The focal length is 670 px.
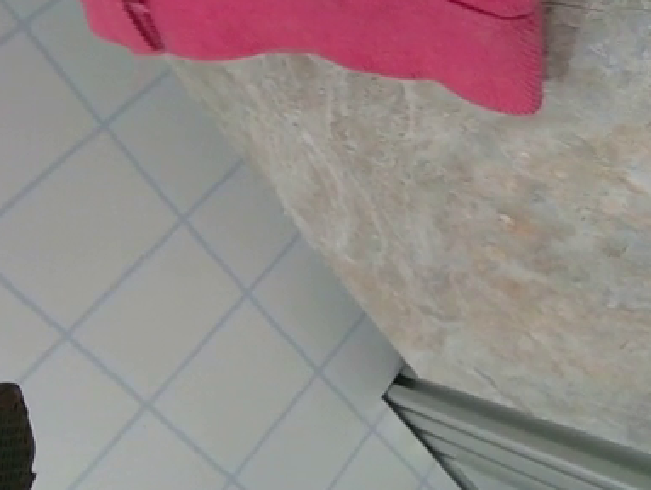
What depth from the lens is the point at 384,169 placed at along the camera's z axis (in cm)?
26.2

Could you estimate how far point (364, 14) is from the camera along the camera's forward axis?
0.528ft

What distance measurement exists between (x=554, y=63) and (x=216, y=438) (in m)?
0.33

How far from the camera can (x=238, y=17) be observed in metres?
0.18

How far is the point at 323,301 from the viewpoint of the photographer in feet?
1.52

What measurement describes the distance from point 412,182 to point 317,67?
5.8 cm

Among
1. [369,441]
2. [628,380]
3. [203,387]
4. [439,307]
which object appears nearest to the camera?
[628,380]

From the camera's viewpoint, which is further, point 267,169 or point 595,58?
point 267,169

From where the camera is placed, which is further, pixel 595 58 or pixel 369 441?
pixel 369 441

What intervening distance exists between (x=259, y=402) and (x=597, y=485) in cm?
20.5

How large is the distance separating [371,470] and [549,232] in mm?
324

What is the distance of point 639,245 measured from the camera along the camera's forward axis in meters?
0.20

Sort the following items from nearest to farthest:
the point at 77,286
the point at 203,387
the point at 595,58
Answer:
the point at 595,58
the point at 77,286
the point at 203,387

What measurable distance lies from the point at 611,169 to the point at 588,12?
0.05m

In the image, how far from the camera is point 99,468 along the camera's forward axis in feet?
1.26

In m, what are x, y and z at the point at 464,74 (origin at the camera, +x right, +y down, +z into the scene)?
(0.035, -0.043, 0.163)

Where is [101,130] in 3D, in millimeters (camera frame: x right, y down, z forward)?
(-125, -64, 369)

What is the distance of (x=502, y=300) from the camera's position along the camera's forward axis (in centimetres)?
28.0

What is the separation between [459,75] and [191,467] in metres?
0.33

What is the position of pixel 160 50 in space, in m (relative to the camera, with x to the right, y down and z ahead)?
(-0.053, -0.062, 0.209)

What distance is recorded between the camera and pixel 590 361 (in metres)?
0.27

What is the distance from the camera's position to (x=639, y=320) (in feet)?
0.75

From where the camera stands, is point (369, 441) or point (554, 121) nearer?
point (554, 121)
